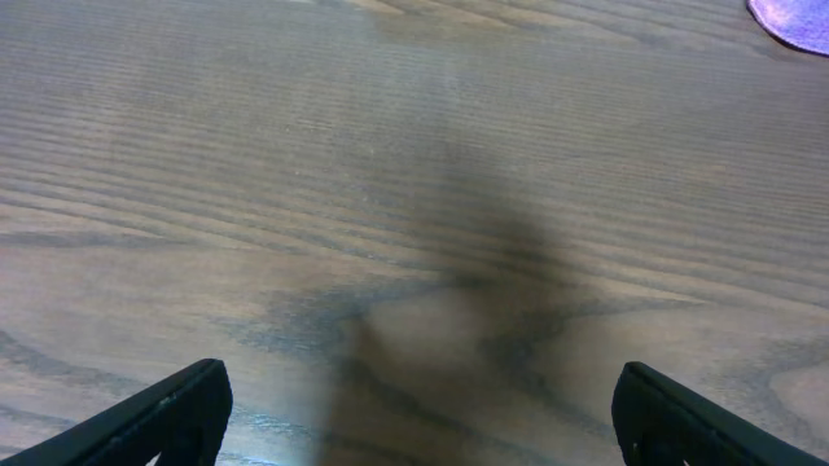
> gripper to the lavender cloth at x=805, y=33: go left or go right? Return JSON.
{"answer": "right"}
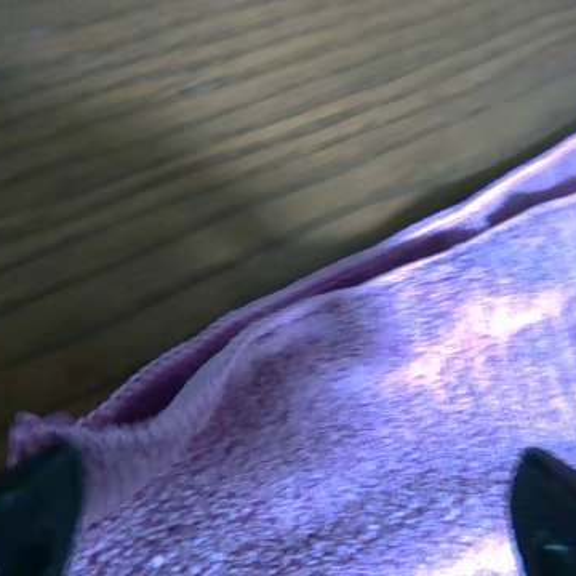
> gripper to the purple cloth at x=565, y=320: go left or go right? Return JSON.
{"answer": "right"}
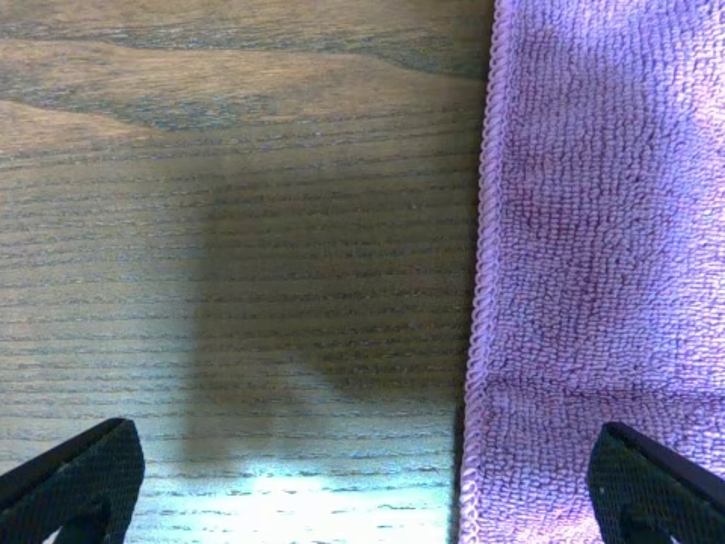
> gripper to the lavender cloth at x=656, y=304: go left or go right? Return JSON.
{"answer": "right"}
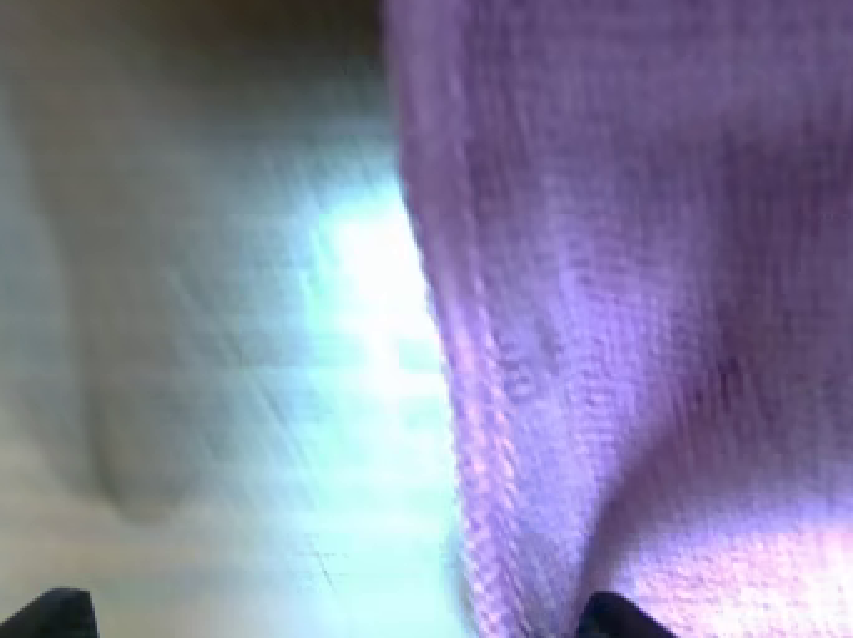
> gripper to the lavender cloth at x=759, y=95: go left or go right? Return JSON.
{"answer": "right"}
